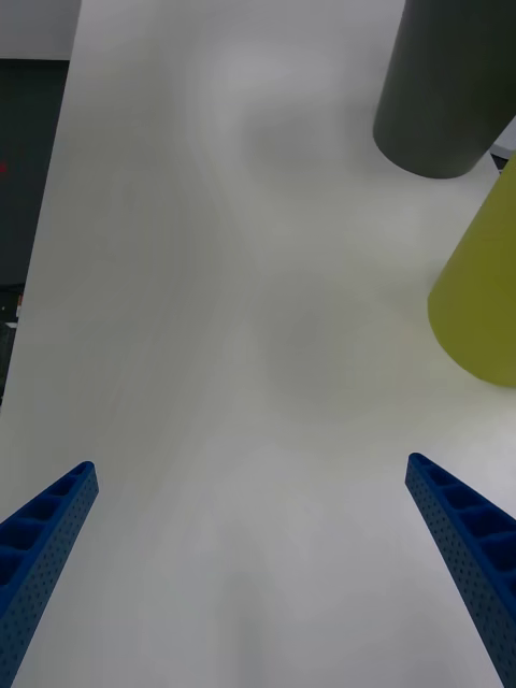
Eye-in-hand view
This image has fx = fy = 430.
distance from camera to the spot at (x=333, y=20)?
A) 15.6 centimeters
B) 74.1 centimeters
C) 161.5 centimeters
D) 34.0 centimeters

B

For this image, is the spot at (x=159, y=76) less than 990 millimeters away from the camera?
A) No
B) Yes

B

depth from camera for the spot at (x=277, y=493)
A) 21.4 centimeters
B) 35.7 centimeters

B

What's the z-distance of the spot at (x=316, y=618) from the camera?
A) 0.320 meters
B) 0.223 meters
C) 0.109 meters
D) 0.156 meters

A

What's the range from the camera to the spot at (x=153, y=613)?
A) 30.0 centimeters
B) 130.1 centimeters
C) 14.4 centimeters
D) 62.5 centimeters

A

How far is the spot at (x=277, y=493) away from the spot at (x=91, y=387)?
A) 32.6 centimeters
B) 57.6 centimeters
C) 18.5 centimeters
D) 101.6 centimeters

C

